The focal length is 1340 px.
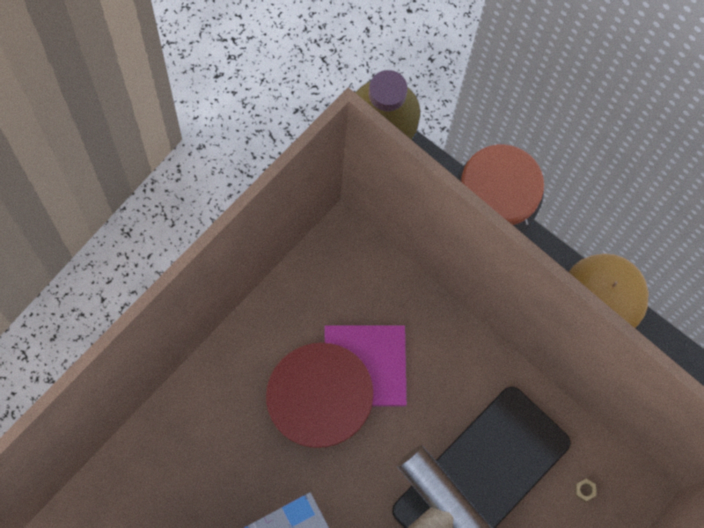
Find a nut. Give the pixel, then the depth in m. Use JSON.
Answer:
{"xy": [578, 491], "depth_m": 1.115}

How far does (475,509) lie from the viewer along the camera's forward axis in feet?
3.490

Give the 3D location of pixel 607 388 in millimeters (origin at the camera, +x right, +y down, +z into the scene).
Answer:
(202, 98, 1055)

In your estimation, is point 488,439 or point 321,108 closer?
point 488,439

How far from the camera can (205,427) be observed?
112.7cm

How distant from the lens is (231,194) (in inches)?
72.47

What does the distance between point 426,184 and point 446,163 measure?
0.213 metres

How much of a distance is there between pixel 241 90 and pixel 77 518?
0.909 metres

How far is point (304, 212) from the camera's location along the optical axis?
1.116 m

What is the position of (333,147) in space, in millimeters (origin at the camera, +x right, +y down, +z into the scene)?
(-15, -91, 1039)

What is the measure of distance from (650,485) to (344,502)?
10.17 inches

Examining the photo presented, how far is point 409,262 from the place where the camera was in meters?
1.175

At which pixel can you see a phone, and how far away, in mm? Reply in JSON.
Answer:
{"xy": [495, 458], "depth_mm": 1120}

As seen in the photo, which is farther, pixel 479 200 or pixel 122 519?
pixel 122 519

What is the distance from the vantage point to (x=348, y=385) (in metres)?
1.125

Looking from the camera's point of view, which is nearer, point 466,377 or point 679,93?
point 466,377

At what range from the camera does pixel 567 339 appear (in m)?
1.035

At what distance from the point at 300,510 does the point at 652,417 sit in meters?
0.283

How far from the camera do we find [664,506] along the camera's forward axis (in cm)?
112.2
